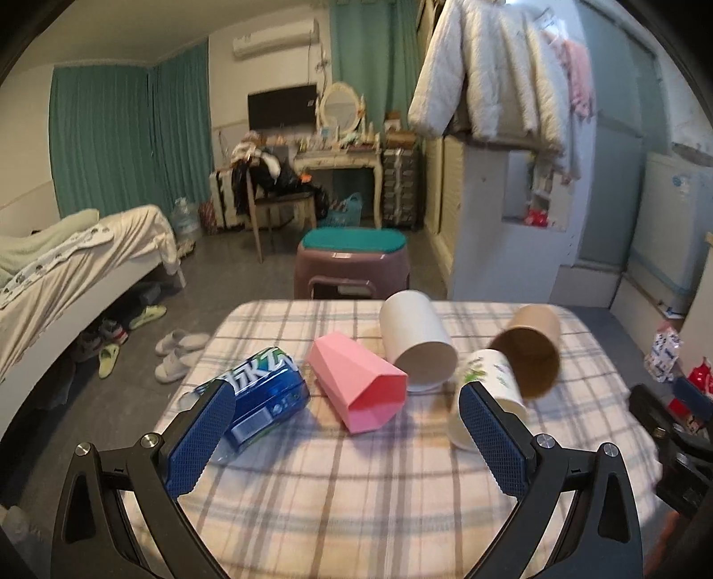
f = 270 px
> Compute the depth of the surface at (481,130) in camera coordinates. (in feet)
Roughly 2.3 feet.
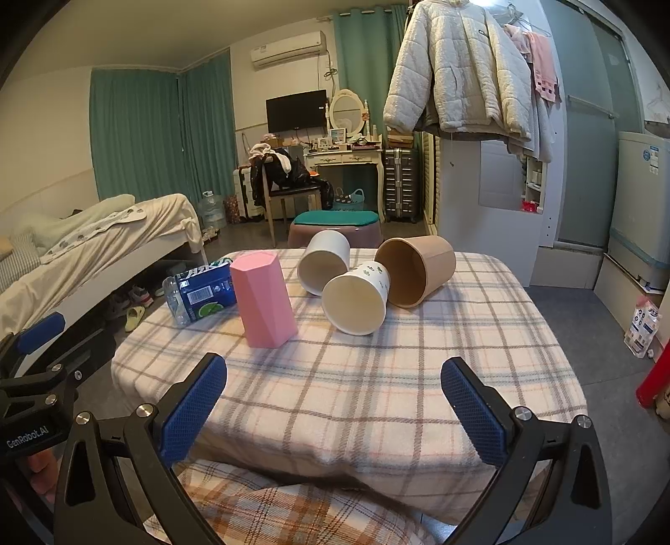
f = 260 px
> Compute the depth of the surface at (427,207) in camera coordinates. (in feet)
Roughly 7.1 feet.
